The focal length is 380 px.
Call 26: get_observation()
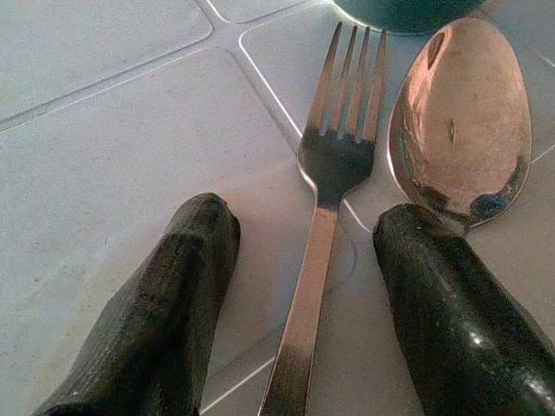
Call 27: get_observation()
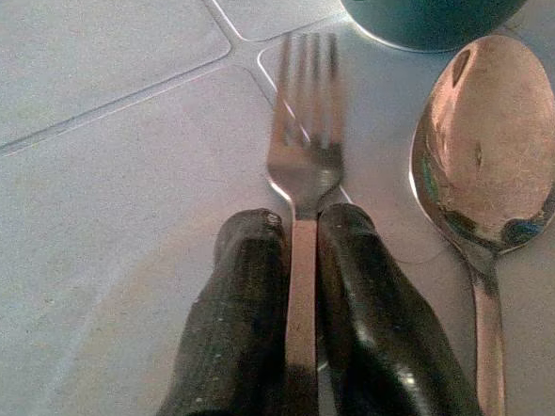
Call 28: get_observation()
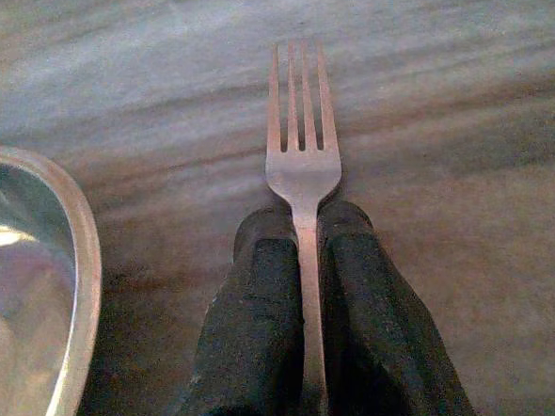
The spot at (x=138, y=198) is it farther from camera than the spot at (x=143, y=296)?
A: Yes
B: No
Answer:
A
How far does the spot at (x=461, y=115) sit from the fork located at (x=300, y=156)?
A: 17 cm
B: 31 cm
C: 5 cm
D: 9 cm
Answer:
C
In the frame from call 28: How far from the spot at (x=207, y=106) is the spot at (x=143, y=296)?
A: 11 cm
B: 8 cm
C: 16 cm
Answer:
B
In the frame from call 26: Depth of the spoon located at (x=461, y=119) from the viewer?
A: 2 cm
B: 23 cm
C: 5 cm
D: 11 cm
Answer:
D
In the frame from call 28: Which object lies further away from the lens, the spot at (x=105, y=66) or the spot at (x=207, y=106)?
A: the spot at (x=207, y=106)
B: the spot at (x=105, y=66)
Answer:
B
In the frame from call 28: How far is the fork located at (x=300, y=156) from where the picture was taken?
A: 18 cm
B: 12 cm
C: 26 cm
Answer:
B
